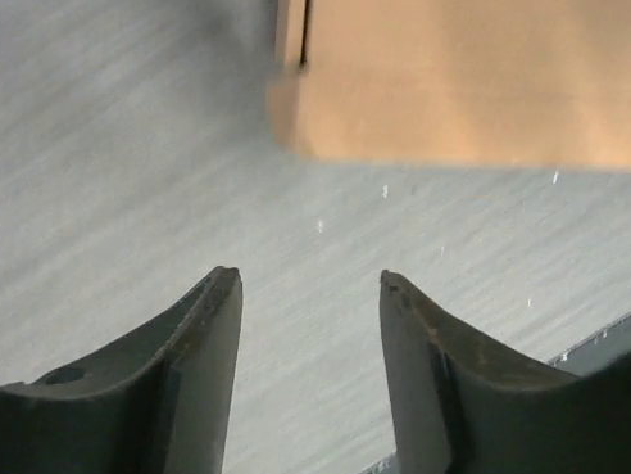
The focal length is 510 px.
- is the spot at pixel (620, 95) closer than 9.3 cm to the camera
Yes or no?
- No
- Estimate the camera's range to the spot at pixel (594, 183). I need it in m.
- 0.267 m
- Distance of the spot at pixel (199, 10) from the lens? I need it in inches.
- 7.2 in
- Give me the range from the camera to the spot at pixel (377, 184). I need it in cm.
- 23.4 cm
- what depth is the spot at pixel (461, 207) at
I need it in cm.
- 25.2 cm
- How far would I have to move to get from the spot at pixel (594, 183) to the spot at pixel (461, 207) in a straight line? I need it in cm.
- 8.0 cm
